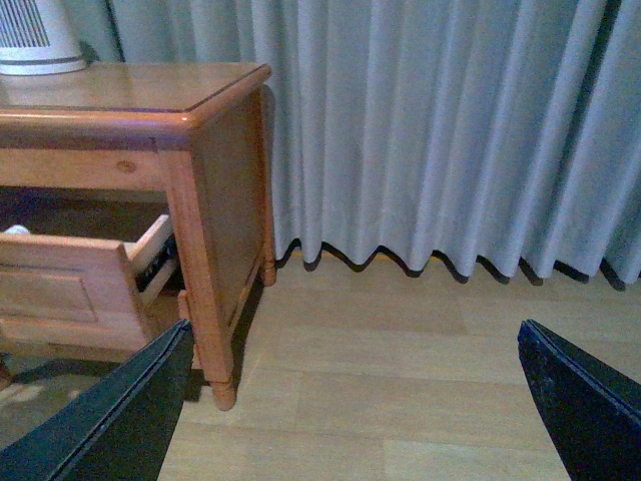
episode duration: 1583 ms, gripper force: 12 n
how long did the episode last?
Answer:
the episode lasted 1583 ms.
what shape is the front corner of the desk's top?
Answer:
the corner of the desktop is rounded.
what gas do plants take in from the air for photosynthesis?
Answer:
carbon dioxide
Need depth of the white ribbed appliance at x=31, y=35 from the camera. Measure in millimeters. A rough figure will do.
Answer:
618 mm
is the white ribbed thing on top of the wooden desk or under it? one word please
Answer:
on
Looking at this photo, is pixel x=558, y=387 or pixel x=406, y=27 farther from where the picture was taken?
Answer:
pixel x=406, y=27
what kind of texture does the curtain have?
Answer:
it hangs in soft vertical folds all the way across.
How far does pixel x=531, y=281 lie from the point of view of this shot? Measure in millimeters. A rough figure will do.
Answer:
1041 mm
